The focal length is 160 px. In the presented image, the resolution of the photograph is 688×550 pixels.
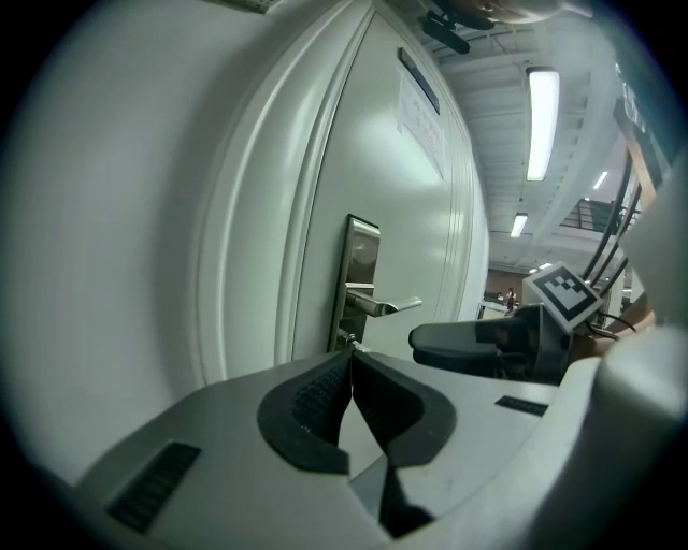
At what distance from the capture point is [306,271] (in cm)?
20.0

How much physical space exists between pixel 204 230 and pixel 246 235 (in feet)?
0.119

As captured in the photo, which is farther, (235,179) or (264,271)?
(264,271)

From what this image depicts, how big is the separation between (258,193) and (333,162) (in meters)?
0.122

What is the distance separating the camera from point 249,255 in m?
0.138

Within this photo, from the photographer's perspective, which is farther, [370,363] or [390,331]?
[390,331]

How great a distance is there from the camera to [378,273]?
29.5 cm

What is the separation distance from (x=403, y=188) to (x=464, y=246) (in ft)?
2.321

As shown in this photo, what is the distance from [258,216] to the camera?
0.137 metres

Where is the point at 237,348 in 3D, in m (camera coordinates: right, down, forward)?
(-0.110, 0.076, 0.138)

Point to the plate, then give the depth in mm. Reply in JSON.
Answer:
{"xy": [362, 276], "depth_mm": 254}

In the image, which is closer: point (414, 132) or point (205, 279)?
point (205, 279)

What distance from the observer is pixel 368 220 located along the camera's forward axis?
25.7 cm

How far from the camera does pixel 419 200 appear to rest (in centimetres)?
36.9

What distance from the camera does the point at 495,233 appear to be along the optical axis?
3.053 metres

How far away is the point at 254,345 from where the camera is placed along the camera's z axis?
15.3cm

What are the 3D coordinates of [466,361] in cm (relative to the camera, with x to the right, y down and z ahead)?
(10.5, 7.7, 11.2)
